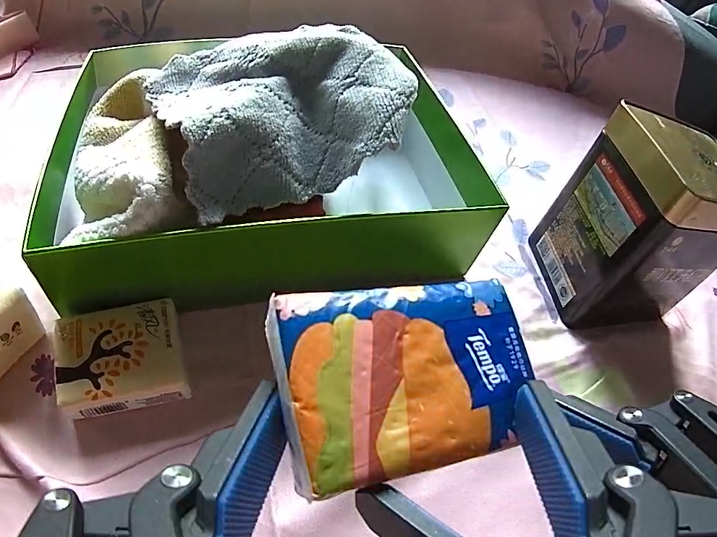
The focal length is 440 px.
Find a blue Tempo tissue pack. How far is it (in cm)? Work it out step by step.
Pixel: (401, 382)
Endpoints: (386, 289), (424, 472)
Size in the image = sqrt((424 - 386)**2 + (472 - 289)**2) = 187 px
Actual size ~ 4.8 cm
Distance from the camera = focal length * actual size / size in the image = 440 * 4.8 / 187 = 11.3 cm
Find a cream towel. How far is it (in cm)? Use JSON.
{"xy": [126, 173], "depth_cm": 16.9}
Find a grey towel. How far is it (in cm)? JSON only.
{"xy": [285, 129], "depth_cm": 20.8}
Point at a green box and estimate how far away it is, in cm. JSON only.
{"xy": [263, 255], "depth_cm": 21.8}
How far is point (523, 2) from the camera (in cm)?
51.5
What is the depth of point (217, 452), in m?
0.08
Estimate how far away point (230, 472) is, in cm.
7.6
